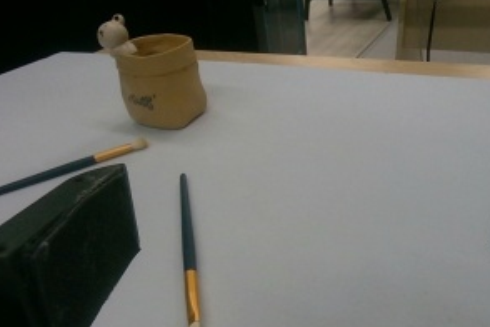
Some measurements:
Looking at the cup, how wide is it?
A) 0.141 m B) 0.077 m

B

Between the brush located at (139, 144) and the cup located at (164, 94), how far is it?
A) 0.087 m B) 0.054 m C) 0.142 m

B

